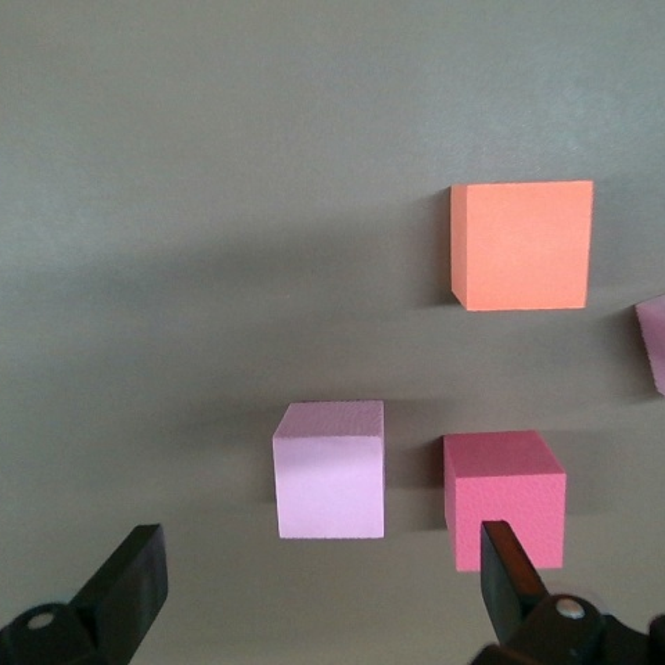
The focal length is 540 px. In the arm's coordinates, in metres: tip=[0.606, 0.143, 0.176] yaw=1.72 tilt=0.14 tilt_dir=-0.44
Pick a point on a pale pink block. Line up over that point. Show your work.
Pale pink block: pixel (329, 466)
Where the gripper would land: (361, 363)
Error right in the image: about -0.014 m
Error up in the image: about -0.038 m
Image right, in the arm's axes = (cos(yaw), sin(yaw)) = (cos(1.72), sin(1.72)) = (-0.149, 0.989)
Image up, in the arm's axes = (-sin(yaw), cos(yaw)) = (-0.989, -0.149)
Move = error right * image right + error up * image up = -0.014 * (-0.149, 0.989) + (-0.038) * (-0.989, -0.149) = (0.040, -0.008) m
New position = tip + move = (0.606, 0.143) + (0.040, -0.008) = (0.646, 0.135) m
Length of the move = sqrt(0.040^2 + (-0.008)^2) = 0.041 m
Lined up before the move (within 0.02 m)? 0.041 >= 0.02, so no
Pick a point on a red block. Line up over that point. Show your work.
Red block: pixel (506, 495)
Where the gripper would land: (361, 363)
Error right in the image: about 0.082 m
Error up in the image: about -0.059 m
Image right, in the arm's axes = (cos(yaw), sin(yaw)) = (cos(1.72), sin(1.72)) = (-0.149, 0.989)
Image up, in the arm's axes = (-sin(yaw), cos(yaw)) = (-0.989, -0.149)
Move = error right * image right + error up * image up = 0.082 * (-0.149, 0.989) + (-0.059) * (-0.989, -0.149) = (0.046, 0.090) m
New position = tip + move = (0.606, 0.143) + (0.046, 0.090) = (0.652, 0.233) m
Length of the move = sqrt(0.046^2 + 0.090^2) = 0.101 m
Lined up before the move (within 0.02 m)? 0.101 >= 0.02, so no
